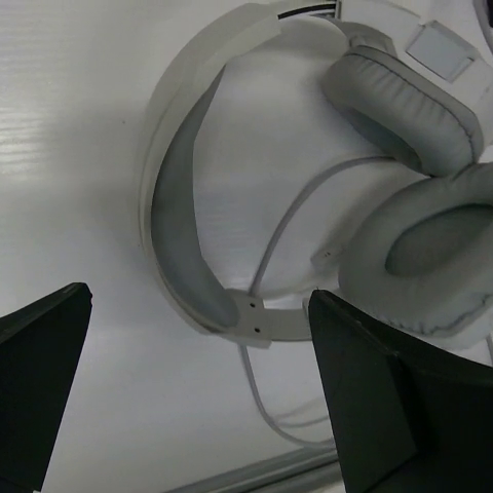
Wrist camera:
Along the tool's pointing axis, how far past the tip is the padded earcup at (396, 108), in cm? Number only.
9
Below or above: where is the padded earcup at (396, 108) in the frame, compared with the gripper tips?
above
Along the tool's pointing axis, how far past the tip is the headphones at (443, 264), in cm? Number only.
4
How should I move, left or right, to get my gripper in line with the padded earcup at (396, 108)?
right
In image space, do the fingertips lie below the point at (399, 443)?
no
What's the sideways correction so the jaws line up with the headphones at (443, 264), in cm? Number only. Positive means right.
+12
